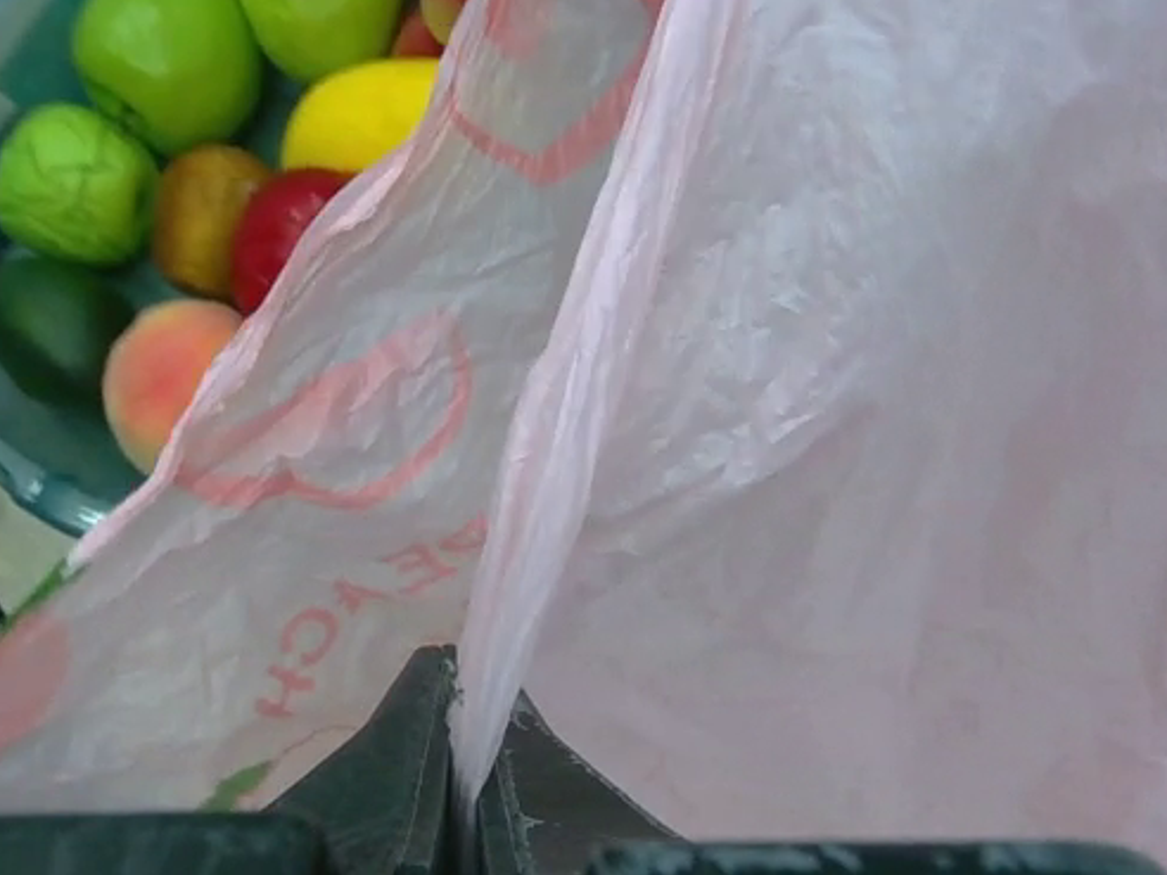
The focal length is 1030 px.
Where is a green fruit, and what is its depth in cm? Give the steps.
Position in the image: (167, 60)
Opposite edges: (90, 96), (245, 19)
Size in the image = √((245 − 90)² + (96 − 19)²) = 173 px
Real size ≈ 7.3 cm
Distance = focal length × real size ÷ size in the image = 1030 × 7.3 ÷ 173 = 43.5 cm
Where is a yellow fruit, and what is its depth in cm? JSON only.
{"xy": [356, 115], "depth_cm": 40.6}
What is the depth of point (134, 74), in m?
0.418
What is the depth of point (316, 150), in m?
0.416
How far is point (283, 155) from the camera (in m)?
0.433
